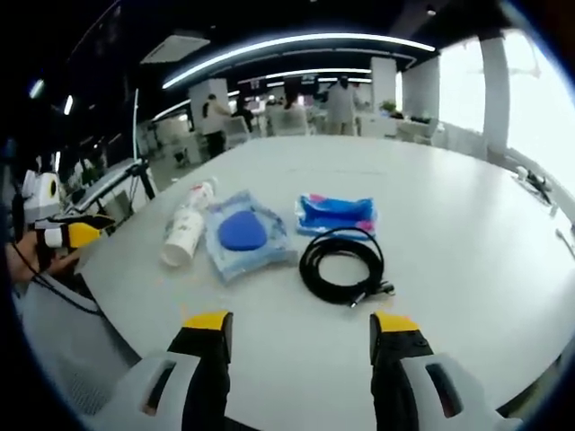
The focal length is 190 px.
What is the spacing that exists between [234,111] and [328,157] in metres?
2.727

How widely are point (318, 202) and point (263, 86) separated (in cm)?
351.0

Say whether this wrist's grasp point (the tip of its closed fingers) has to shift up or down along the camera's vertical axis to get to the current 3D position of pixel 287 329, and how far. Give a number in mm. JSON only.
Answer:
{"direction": "down", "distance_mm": 56}

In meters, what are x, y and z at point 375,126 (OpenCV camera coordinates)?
(1.309, -1.619, 2.658)

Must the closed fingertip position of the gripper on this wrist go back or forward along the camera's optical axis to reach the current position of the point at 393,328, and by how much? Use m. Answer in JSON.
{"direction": "back", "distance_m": 0.050}

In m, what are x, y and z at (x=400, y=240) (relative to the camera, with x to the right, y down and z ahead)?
(0.164, 0.026, 0.271)

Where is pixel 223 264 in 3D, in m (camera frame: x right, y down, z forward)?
(-0.100, 0.056, 0.241)

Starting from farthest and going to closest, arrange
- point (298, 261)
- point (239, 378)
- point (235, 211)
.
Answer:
point (235, 211) → point (298, 261) → point (239, 378)

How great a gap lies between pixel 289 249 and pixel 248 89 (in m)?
3.642

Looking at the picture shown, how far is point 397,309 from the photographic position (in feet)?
0.584

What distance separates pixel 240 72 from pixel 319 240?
541.7 centimetres

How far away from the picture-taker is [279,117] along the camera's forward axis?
2.397 metres

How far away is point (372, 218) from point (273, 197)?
22.0 centimetres

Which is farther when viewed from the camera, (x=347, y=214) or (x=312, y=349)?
(x=347, y=214)

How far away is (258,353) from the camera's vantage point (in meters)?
0.155

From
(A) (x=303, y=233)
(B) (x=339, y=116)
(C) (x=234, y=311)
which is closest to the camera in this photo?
(C) (x=234, y=311)

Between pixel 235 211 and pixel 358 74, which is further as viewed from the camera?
pixel 358 74

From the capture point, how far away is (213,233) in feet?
1.008

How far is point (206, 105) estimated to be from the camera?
2.466 m

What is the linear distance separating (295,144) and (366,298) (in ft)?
2.654

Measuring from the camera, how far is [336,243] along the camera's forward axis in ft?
0.857

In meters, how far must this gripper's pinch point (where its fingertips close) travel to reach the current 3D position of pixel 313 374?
0.084

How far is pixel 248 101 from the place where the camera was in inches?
113.93

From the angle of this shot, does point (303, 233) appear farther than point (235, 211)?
No

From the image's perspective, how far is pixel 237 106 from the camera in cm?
253.8

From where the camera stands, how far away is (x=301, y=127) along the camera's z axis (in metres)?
2.391

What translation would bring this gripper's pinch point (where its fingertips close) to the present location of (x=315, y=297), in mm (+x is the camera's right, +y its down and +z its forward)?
(10, 30, 79)
